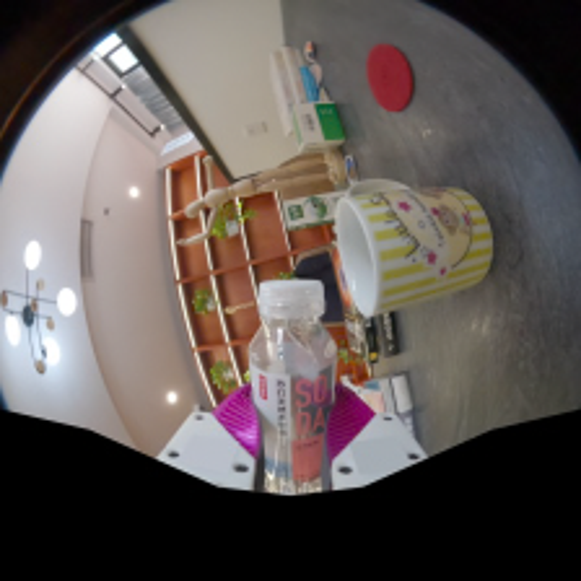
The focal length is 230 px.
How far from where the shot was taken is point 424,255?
0.099m

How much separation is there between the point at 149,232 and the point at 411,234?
2731 millimetres

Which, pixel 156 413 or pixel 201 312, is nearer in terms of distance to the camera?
pixel 156 413

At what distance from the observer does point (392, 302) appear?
4.41 inches

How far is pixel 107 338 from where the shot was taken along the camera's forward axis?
135.0cm

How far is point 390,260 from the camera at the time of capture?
99 millimetres

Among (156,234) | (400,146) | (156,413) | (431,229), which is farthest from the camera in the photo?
(156,234)

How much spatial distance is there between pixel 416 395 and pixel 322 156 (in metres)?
0.449

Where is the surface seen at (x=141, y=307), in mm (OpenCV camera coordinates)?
(-1485, 179, 1871)

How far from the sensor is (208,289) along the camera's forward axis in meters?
2.472

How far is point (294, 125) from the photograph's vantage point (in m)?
0.328

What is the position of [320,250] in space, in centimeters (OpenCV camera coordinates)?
(12.6, -17.4, 99.6)

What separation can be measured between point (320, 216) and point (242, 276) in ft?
7.094

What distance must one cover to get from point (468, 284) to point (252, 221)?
97.51 inches

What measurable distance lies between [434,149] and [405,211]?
0.092 meters

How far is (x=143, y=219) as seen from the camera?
2.057 meters

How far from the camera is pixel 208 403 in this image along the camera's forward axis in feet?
8.060

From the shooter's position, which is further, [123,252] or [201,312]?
[201,312]

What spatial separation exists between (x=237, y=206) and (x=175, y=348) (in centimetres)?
172.5

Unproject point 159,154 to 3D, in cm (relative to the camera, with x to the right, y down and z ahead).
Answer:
(-183.2, -186.6, 229.6)

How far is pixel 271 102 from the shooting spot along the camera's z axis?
66.7 centimetres

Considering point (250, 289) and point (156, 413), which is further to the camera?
point (250, 289)

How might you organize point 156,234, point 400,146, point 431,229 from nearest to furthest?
point 431,229, point 400,146, point 156,234
